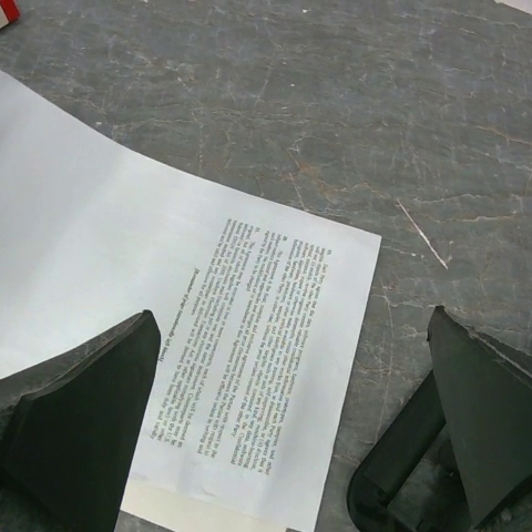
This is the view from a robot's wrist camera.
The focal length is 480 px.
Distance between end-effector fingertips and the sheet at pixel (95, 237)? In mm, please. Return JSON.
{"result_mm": 237}
